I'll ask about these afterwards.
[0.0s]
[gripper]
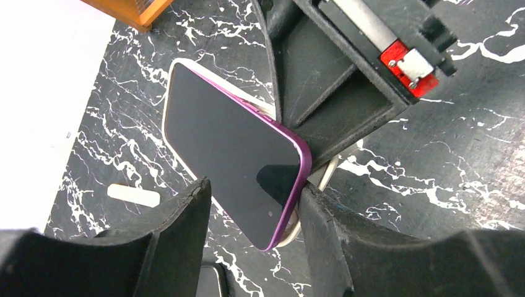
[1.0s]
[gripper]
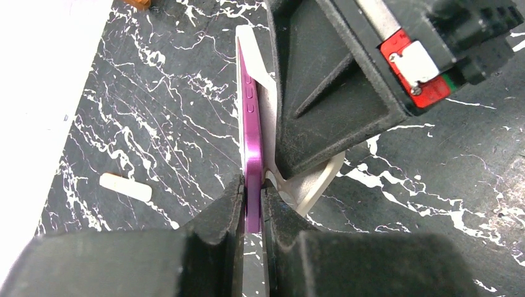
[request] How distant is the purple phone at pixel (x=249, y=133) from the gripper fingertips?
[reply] About 0.034 metres.
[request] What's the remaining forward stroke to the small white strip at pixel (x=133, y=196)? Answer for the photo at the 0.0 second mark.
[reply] About 0.138 metres.
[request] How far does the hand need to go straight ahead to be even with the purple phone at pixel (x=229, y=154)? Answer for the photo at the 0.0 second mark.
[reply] About 0.020 metres.
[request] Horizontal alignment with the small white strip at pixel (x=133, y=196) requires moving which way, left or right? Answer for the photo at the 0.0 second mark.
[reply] Left.
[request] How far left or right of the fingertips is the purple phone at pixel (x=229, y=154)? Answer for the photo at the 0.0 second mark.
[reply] Left by 0.015 metres.
